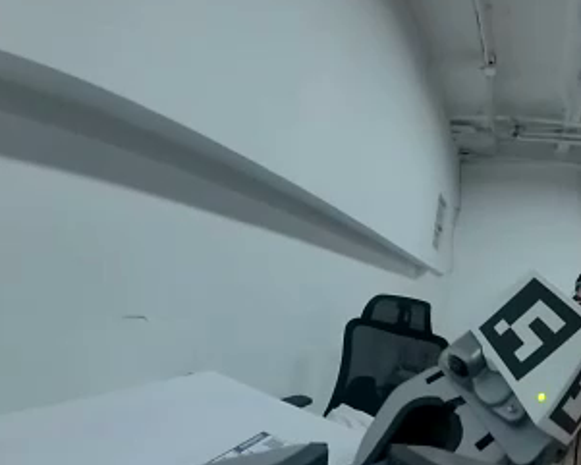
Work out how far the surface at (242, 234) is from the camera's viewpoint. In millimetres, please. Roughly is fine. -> 1061 mm
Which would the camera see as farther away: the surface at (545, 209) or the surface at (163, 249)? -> the surface at (545, 209)
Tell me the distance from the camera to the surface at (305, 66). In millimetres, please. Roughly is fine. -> 1061 mm
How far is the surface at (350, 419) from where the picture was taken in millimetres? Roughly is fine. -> 988 mm
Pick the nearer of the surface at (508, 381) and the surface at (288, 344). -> the surface at (508, 381)
